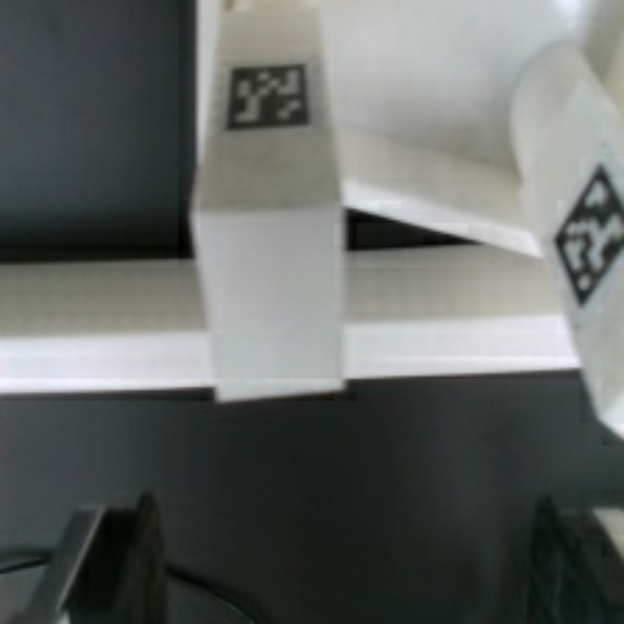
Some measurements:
Q1. Order the point at (324, 235) and the point at (558, 110) by distance to the camera: which is closest?
A1. point at (324, 235)

Q2. Order the point at (121, 277) and the point at (324, 118) by distance to the camera: which is closest?
A2. point at (324, 118)

Q3. Order the point at (427, 79) and the point at (310, 544) by distance to the camera: which is closest?
A3. point at (427, 79)

Q4. distance from camera to the point at (458, 190)? (in centimeters) A rough figure will do. Leave out the unit.
A4. 18

Q5. What's the spatial distance between the point at (324, 235) and the point at (558, 110)? (in centimeters) A rough figure will do. Leave out the unit.
A5. 12

